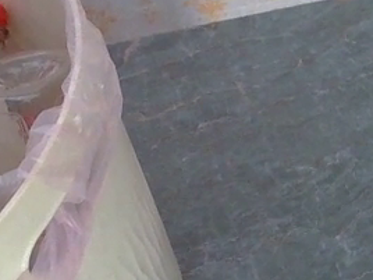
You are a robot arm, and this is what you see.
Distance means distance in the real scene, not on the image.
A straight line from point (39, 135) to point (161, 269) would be 204 mm long.
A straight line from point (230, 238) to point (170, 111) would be 168 mm long.
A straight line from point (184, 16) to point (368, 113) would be 243 mm long.
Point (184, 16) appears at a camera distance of 661 mm.
